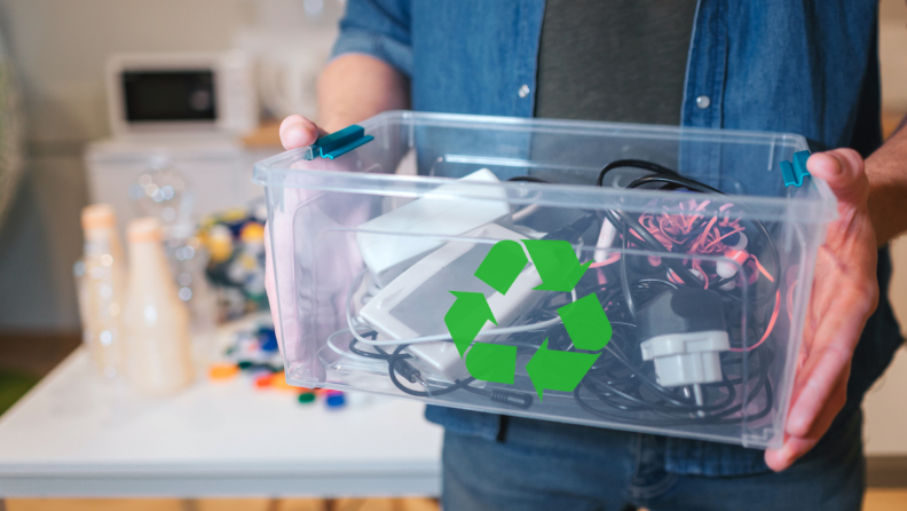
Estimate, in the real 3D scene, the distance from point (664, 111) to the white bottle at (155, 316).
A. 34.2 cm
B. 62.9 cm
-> B
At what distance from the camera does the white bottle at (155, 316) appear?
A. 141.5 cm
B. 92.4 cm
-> B
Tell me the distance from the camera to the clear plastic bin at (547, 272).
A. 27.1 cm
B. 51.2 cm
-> B
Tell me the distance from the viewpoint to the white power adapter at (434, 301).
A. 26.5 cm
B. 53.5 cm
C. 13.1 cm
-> B
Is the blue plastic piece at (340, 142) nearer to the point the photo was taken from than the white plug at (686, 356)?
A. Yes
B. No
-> B
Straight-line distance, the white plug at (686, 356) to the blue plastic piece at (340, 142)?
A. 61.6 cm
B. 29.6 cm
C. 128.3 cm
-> B
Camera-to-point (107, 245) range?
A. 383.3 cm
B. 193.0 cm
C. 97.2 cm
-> C
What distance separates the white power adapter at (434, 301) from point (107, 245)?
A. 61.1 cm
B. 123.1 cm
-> A
